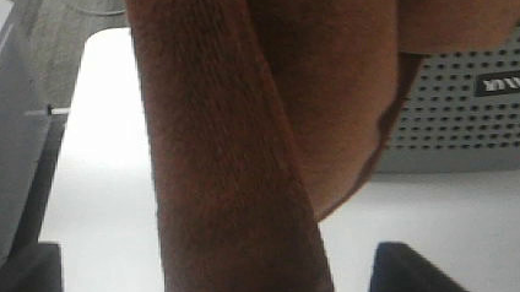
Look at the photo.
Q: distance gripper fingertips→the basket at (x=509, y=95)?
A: 402 mm
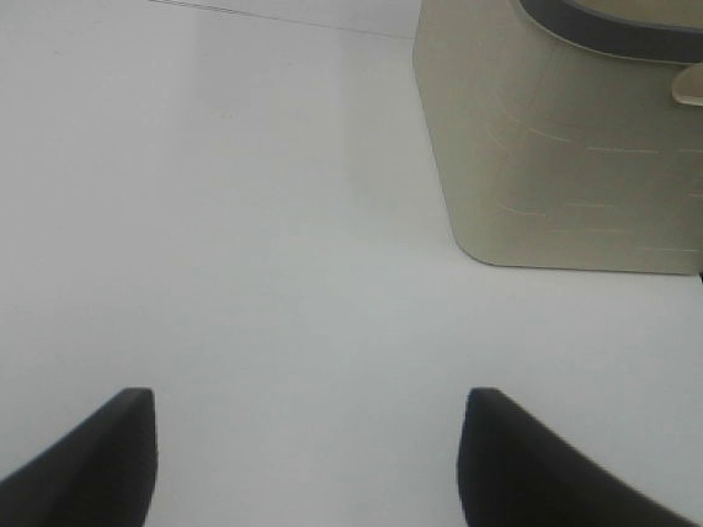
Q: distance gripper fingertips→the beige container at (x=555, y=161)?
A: 342 mm
